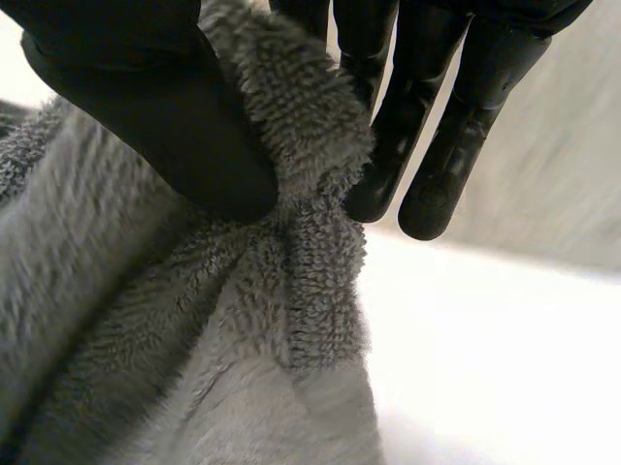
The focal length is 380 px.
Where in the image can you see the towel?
[176, 339]

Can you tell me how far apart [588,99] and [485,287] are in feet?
0.90

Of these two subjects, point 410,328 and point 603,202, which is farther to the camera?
point 603,202

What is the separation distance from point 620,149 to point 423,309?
0.33 metres

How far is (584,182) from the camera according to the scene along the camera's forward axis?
498mm

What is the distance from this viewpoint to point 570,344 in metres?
0.34

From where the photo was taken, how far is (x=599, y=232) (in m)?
0.50

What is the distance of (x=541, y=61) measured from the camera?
1.627 feet

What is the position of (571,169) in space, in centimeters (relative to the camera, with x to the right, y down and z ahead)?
(35.2, -8.0, 50.3)

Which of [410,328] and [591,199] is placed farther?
[591,199]

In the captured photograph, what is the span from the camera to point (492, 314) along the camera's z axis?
1.268 feet

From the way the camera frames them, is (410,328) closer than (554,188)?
Yes

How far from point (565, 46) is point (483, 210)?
0.771 feet

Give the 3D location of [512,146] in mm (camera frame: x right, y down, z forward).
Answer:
(291, -117, 538)

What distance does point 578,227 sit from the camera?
20.16 inches

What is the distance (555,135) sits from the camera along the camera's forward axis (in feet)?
1.66

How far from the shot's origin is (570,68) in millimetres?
480

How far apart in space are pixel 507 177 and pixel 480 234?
0.10m
